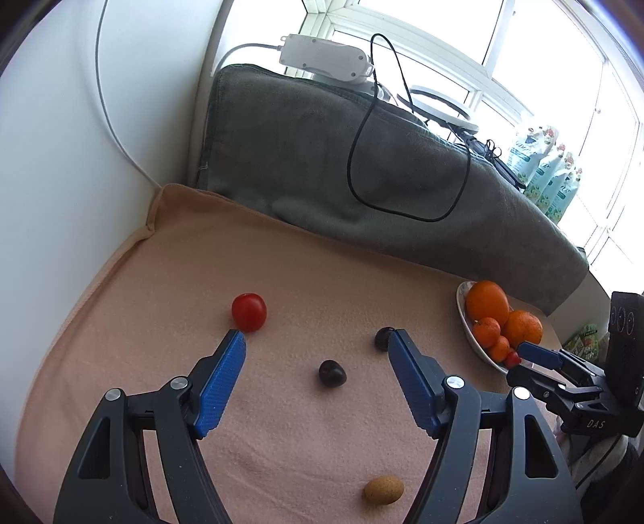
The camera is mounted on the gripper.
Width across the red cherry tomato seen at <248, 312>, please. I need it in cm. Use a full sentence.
Edge to edge, the red cherry tomato seen at <248, 312> spans 3.1 cm.
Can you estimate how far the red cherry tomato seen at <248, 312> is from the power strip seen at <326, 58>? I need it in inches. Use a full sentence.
In the real scene, the power strip seen at <326, 58> and the red cherry tomato seen at <248, 312> are separated by 11.7 in, point to point.
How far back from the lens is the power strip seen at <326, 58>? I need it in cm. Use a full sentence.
In camera coordinates, the power strip seen at <326, 58> has a depth of 21.9 cm.
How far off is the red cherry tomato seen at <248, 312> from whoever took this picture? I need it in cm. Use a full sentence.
The red cherry tomato seen at <248, 312> lies at roughly 19.6 cm from the camera.
